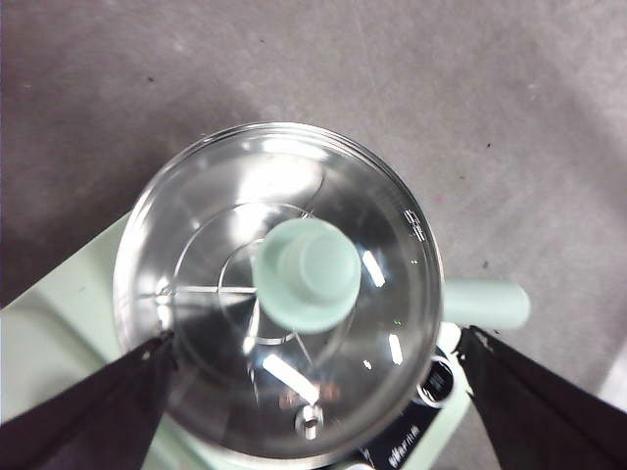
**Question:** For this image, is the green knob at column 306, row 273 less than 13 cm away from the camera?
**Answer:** no

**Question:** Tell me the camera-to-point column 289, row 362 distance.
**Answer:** 21.2 cm

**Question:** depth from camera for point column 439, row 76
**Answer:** 45.3 cm

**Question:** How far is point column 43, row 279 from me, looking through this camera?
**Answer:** 24.9 cm

